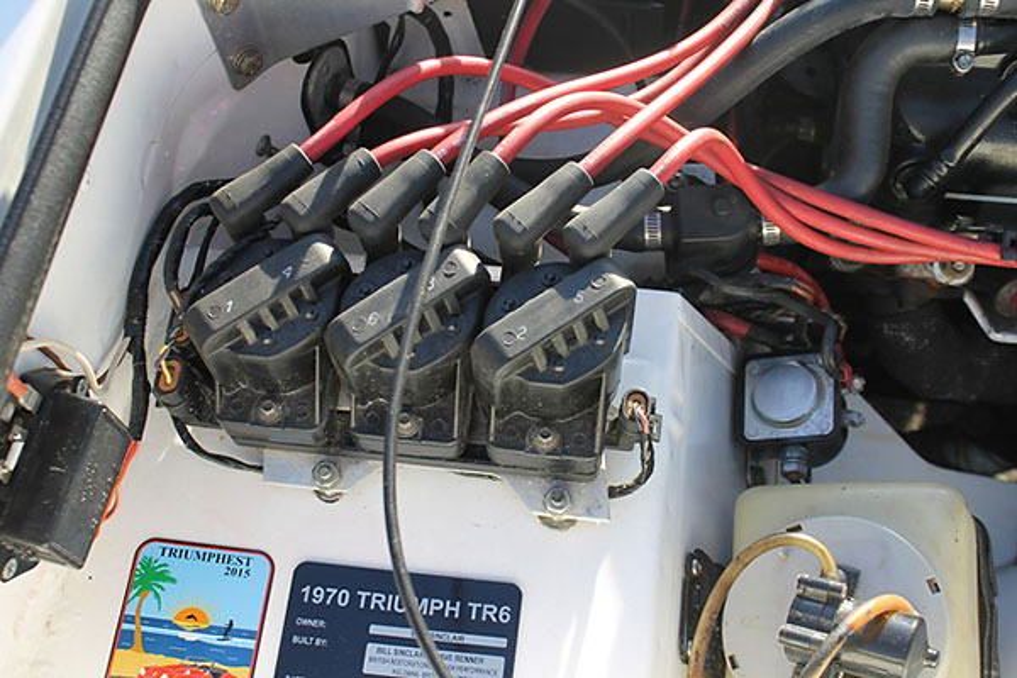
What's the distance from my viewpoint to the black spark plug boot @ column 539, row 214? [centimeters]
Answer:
86.9 centimeters
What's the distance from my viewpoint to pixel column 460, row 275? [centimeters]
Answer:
86.5 centimeters
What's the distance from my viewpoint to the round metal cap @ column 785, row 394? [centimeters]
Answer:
102.7 centimeters
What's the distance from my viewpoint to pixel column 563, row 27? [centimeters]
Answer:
115.1 centimeters
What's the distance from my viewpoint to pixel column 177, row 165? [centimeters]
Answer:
98.7 centimeters
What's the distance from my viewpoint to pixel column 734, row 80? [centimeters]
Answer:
98.8 centimeters
